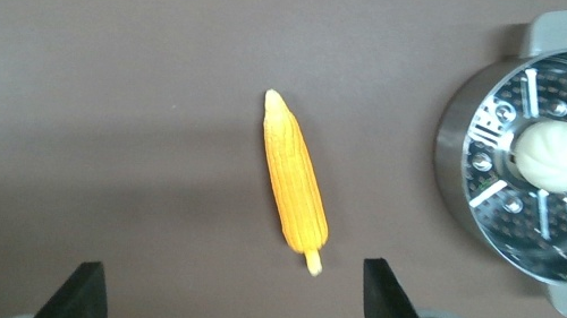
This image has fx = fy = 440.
Q: In the real world, how wide is the corn at <295, 186> in centimetres?
A: 4.9
Q: Give me a length estimate for the corn at <295, 186>. In centimetres, please.
A: 21.4
